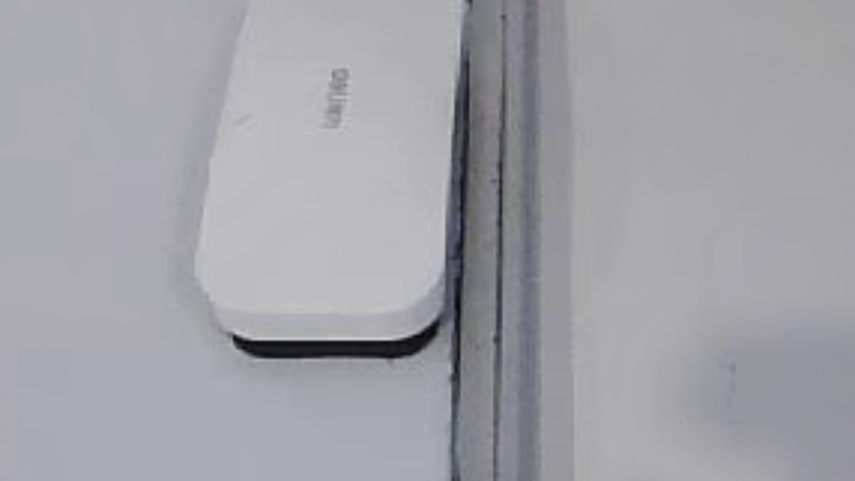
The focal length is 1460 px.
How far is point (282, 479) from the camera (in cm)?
35.1
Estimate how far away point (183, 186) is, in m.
0.411
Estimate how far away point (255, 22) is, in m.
0.404
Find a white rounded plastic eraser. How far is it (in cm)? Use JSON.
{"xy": [330, 171], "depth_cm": 37.0}
